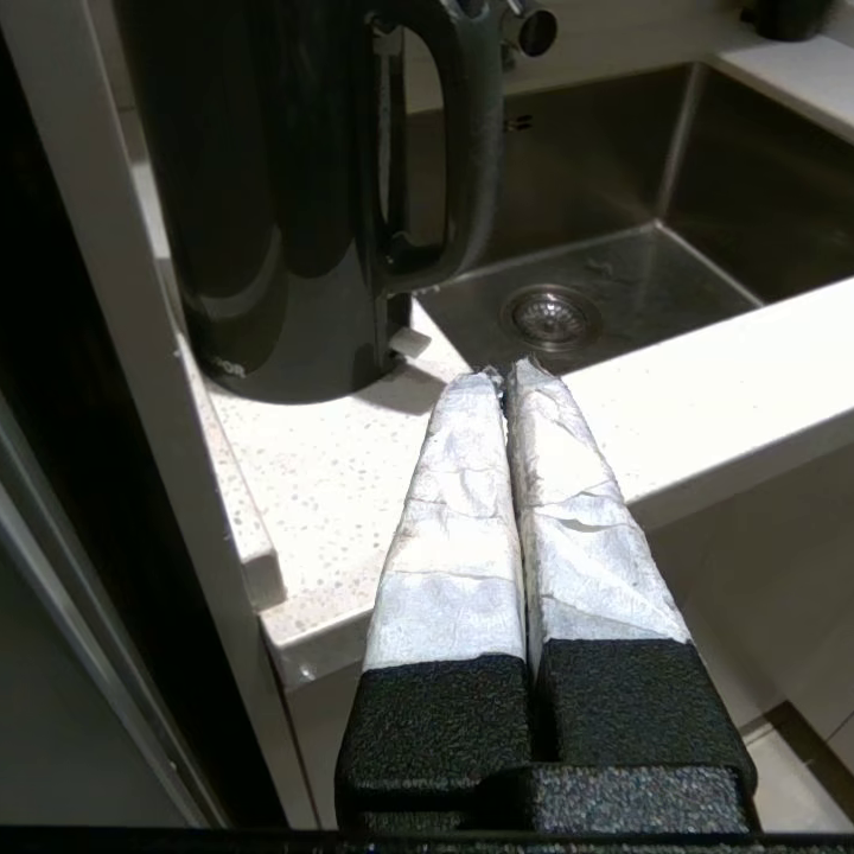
If the round sink drain were exchanged with the tall glossy black electric kettle, would the round sink drain have to travel leftward in the camera's view?
A. no B. yes
-> B
Sliding a ruler held flat across the picture from its top edge downward, which of the round sink drain or the tall glossy black electric kettle does the ruler reach first?
A. the tall glossy black electric kettle B. the round sink drain
-> A
Consider two statements: the round sink drain is to the right of the tall glossy black electric kettle, and the round sink drain is to the left of the tall glossy black electric kettle. Which statement fails, the second claim or the first claim?
A. the second claim B. the first claim
-> A
If a grayscale depth render shows close things white and distant things black, which would be blacker, the round sink drain or the tall glossy black electric kettle?
A. the tall glossy black electric kettle B. the round sink drain
-> B
Which of the round sink drain or the tall glossy black electric kettle could the wrist camera touch with a shorter straight move?
A. the round sink drain B. the tall glossy black electric kettle
-> B
